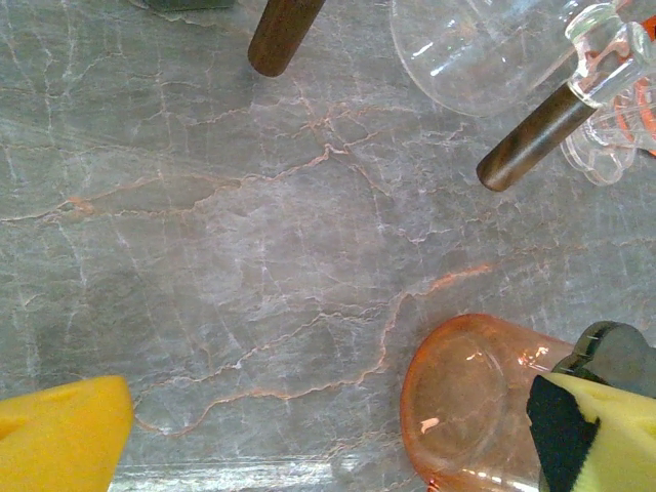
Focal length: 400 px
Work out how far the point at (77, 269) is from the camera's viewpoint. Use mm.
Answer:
165 millimetres
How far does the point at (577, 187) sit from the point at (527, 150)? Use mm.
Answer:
149 millimetres
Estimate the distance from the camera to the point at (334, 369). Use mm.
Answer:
211 millimetres
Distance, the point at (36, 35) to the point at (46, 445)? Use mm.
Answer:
172 millimetres
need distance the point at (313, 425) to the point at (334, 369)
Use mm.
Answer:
30 millimetres
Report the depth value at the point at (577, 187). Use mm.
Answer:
320 millimetres
